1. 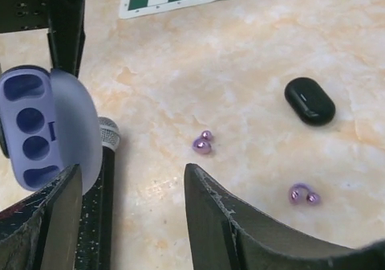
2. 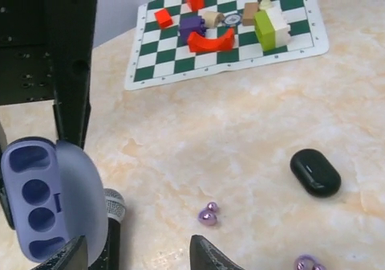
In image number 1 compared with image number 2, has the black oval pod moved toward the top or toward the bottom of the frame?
Toward the top.
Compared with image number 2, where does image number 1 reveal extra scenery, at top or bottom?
Bottom.
